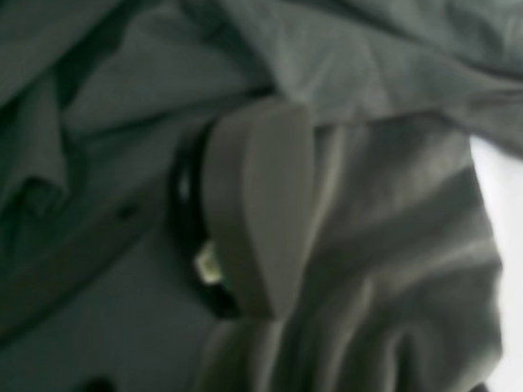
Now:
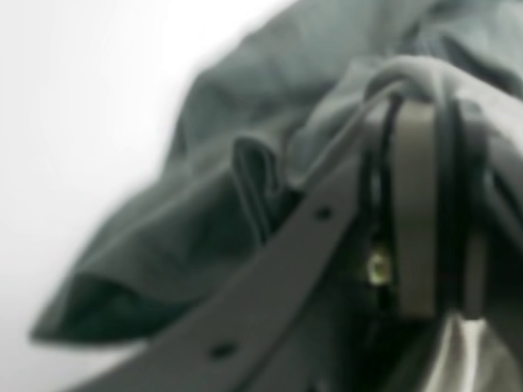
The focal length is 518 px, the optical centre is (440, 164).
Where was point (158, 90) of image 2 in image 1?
out of view
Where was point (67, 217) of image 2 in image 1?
out of view
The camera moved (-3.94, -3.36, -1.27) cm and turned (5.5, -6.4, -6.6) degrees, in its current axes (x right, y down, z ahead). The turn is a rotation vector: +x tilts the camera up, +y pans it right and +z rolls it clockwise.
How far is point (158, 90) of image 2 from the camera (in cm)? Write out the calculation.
Match in image 1: out of view, so can't triangulate
Depth ≈ 29.5 cm
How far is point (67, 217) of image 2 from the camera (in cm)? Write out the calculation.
Match in image 1: out of view, so can't triangulate
Depth ≈ 24.9 cm
